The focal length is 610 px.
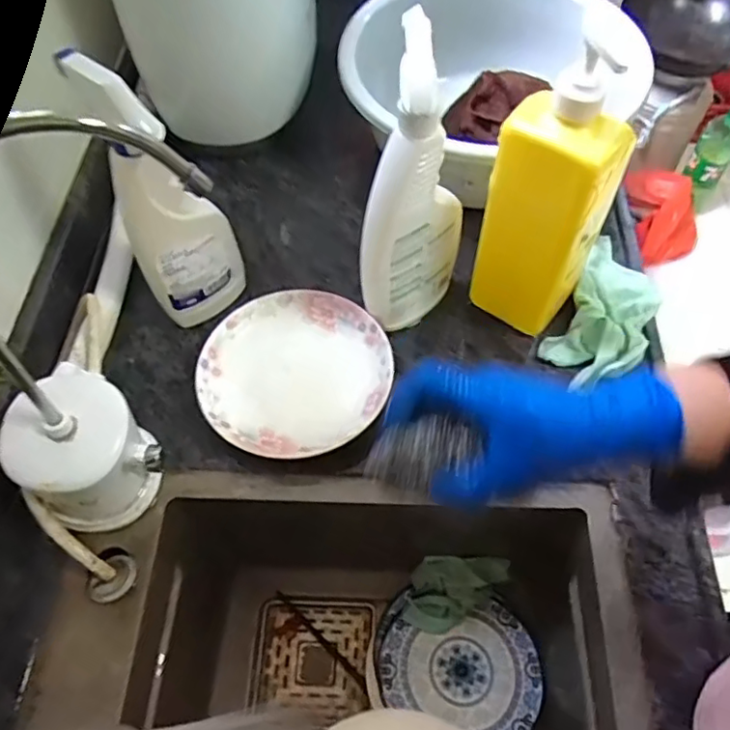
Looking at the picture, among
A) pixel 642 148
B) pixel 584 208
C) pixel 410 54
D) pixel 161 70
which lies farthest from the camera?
pixel 642 148

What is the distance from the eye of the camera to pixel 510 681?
1.943 ft

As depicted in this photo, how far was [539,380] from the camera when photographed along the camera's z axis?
370 mm

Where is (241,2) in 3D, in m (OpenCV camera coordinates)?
(-0.123, -0.362, 0.618)

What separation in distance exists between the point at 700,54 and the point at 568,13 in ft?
2.71

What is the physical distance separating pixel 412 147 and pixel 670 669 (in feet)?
1.40

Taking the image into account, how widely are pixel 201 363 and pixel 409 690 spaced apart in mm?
374

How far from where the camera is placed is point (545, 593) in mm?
697

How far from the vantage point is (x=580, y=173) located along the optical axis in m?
0.44

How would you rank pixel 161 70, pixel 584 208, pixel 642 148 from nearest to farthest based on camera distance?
pixel 584 208
pixel 161 70
pixel 642 148

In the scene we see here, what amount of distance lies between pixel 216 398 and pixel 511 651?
1.281 feet

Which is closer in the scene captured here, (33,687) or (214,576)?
(33,687)

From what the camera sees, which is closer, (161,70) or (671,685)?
(671,685)

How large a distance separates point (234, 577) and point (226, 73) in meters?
0.55

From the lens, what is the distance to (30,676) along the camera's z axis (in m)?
0.48

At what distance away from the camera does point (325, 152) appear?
2.652ft

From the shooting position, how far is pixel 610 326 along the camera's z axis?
1.834 feet

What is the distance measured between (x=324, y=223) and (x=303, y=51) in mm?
217

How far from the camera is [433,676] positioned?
0.59 m

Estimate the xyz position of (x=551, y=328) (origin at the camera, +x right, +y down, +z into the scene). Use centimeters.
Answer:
(18.5, -3.6, 59.7)

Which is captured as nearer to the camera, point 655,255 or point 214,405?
point 214,405

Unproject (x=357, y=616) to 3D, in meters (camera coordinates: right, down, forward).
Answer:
(-0.008, 0.280, 0.667)

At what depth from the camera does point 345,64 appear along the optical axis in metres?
0.64
